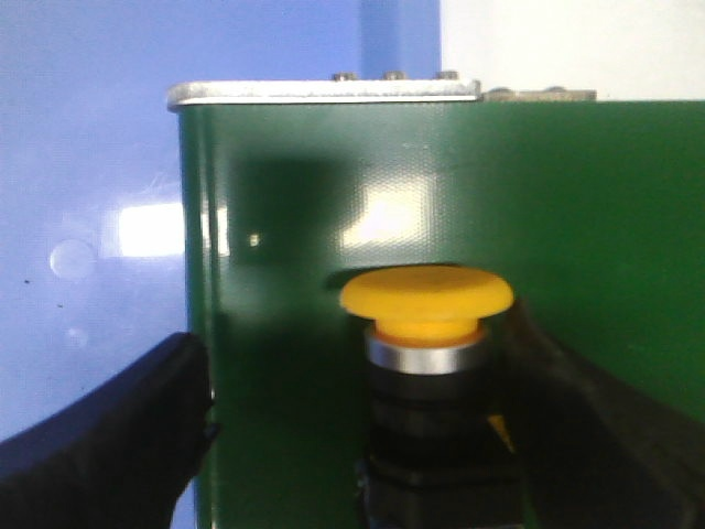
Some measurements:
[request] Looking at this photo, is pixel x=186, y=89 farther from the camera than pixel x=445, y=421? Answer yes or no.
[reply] yes
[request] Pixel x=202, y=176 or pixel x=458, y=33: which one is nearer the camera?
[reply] Pixel x=202, y=176 is nearer the lens.
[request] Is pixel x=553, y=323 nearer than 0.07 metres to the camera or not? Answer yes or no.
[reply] no
